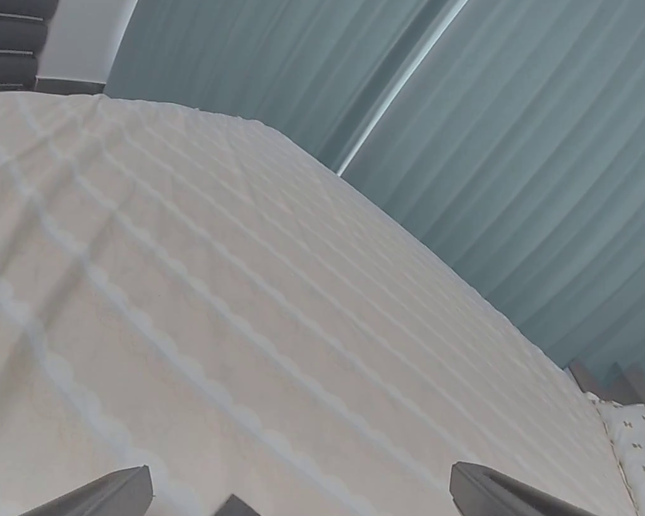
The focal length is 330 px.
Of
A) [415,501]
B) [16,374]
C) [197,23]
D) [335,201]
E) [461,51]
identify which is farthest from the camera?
[197,23]

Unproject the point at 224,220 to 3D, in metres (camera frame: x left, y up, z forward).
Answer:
(0.130, 0.053, 0.429)

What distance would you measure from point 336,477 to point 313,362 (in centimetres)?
11.7

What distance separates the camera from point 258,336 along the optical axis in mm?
295

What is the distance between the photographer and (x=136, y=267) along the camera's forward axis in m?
0.270

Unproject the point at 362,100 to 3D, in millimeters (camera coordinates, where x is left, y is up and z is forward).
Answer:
(-170, 665, 1338)

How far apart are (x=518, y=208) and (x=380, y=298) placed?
1.051 m

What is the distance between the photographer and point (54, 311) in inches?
7.34

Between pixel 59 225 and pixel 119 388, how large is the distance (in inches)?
6.83

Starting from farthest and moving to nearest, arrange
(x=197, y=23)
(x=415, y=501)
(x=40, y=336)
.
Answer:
(x=197, y=23)
(x=415, y=501)
(x=40, y=336)

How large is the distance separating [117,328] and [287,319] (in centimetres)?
17.3

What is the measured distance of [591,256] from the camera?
1184 millimetres

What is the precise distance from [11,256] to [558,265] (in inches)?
64.11

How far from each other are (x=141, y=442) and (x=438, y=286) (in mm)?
757

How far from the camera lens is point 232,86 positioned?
4.908ft

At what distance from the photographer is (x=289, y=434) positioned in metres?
0.226

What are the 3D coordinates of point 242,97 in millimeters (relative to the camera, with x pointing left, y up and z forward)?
(367, 778, 1496)

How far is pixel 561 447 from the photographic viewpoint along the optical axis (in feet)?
1.717

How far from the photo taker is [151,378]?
0.197 metres

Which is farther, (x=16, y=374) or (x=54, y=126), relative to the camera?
(x=54, y=126)

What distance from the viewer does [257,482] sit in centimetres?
18.1

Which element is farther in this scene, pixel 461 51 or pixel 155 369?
pixel 461 51

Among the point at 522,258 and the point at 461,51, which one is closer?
the point at 461,51
